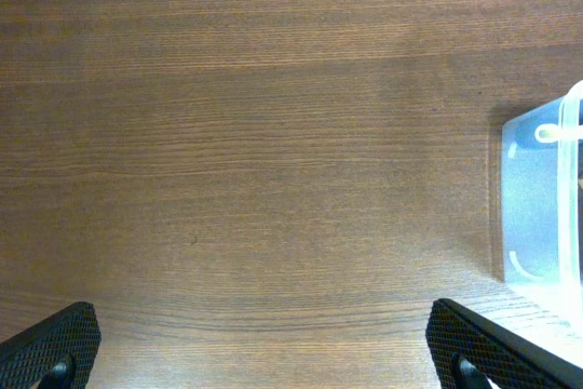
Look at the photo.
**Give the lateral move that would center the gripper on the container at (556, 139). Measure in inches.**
Something like 8.2 in right.

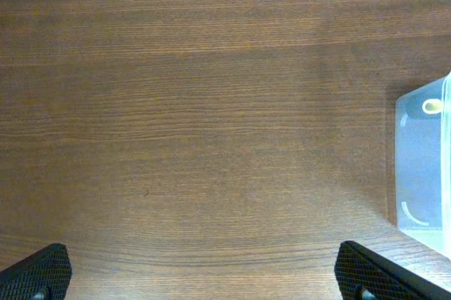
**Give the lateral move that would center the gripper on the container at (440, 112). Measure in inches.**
Something like 8.2 in right.

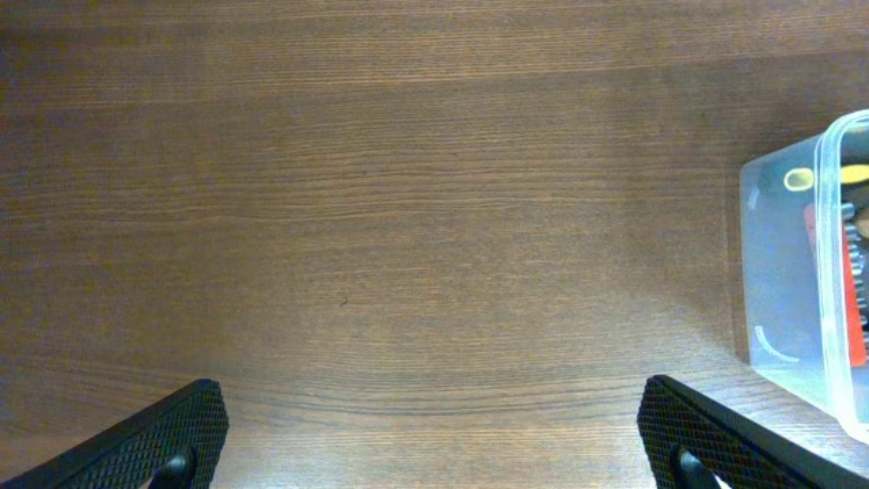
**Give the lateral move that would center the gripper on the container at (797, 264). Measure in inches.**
Something like 9.5 in right.

